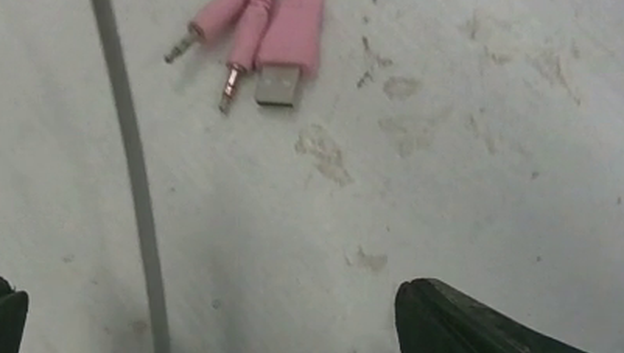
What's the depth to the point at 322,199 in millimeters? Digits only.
201

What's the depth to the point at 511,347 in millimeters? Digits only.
104

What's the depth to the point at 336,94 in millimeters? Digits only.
212

